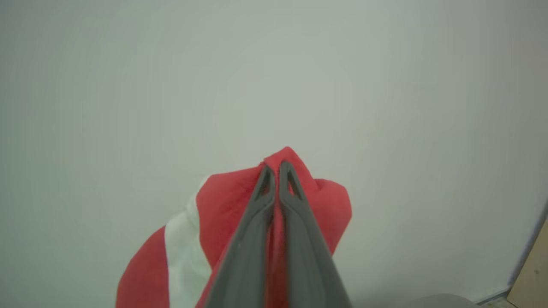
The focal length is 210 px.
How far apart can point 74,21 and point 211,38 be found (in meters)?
0.187

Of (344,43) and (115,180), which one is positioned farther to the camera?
(344,43)

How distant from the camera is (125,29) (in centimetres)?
29.0

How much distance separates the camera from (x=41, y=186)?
0.289m

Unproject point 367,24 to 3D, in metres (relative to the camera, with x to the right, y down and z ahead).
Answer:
(0.192, -0.254, 0.415)

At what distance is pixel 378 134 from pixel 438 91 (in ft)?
0.601

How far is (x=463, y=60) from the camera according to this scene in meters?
0.485

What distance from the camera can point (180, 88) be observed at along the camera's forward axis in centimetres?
32.7

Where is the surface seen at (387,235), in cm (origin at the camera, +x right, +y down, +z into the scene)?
(32.2, 24.1, 57.7)

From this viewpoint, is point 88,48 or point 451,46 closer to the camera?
point 88,48

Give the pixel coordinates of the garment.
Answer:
[222, 205]

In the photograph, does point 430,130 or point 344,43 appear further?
point 430,130

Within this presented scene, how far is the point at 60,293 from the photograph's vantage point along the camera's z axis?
0.318m

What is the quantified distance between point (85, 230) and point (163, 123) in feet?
0.688

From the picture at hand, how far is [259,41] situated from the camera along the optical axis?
371 mm

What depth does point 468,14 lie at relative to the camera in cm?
46.6

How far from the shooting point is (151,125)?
323 millimetres

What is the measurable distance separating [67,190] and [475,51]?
89.0cm
